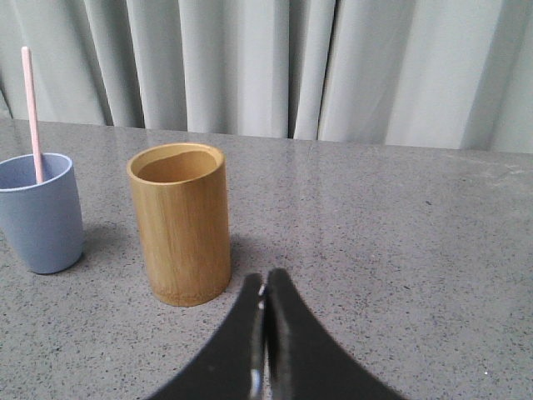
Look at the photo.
The bamboo cylinder less wide than 9.7 centimeters? Reply YES or NO.
YES.
Please tell me whether the bamboo cylinder or the chopstick is farther from the camera.
The chopstick.
For the log: distance between the blue cup at (41, 212) and the bamboo cylinder at (181, 221)?
14.2 centimeters.
